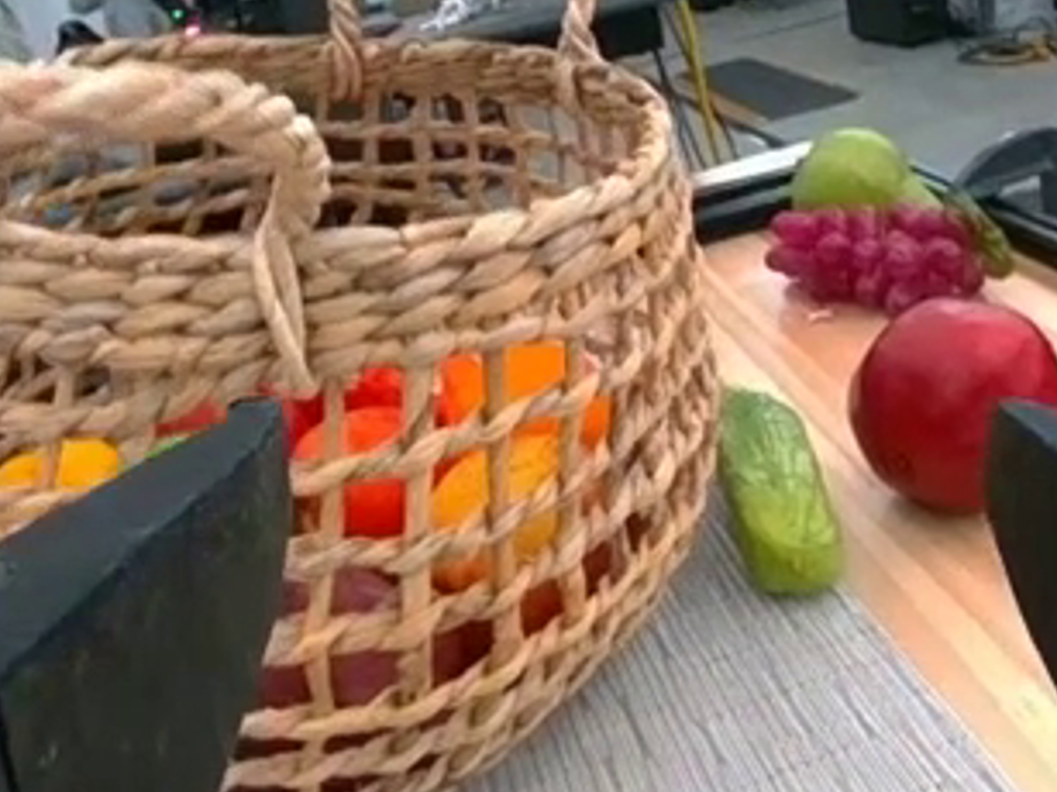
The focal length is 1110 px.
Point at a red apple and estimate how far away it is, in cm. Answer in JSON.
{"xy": [958, 401], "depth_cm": 40.5}
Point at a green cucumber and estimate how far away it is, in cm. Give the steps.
Position in the image: (776, 483)
Edge pixels: (728, 506), (822, 475)
Size in the image = sqrt((822 - 728)^2 + (506 - 475)^2) = 99 px
Real size ≈ 3.7 cm
Depth = focal length * real size / size in the image = 1110 * 3.7 / 99 = 41.5 cm
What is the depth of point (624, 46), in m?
1.11
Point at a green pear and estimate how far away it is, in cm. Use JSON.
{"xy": [855, 170], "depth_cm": 66.4}
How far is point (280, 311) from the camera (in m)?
0.23
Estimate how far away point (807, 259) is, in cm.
63.8
